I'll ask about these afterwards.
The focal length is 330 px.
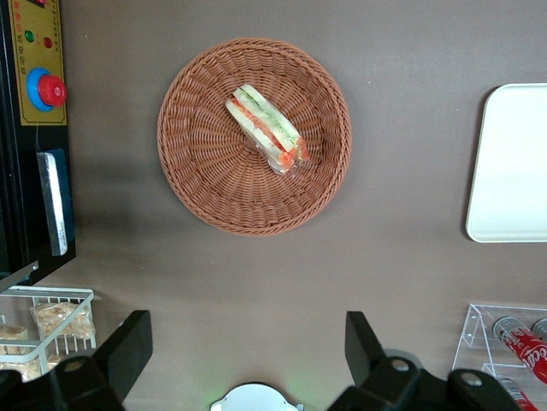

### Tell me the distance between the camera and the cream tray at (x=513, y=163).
21.7 inches

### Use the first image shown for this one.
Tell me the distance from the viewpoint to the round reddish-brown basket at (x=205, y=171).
21.8 inches

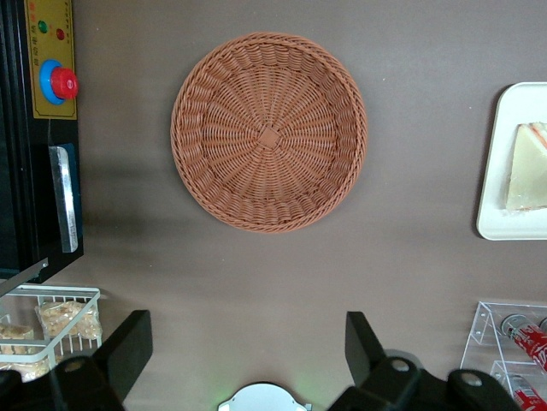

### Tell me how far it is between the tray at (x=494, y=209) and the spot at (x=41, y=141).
28.2 inches

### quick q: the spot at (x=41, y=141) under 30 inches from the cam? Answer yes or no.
yes

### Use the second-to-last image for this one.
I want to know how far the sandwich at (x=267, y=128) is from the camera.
17.5 inches

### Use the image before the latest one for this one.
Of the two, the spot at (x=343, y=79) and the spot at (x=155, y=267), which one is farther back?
the spot at (x=155, y=267)

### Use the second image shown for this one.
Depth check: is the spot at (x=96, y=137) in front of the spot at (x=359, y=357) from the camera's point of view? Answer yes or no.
no

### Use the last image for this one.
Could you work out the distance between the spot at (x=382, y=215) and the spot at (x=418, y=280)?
6.0 inches

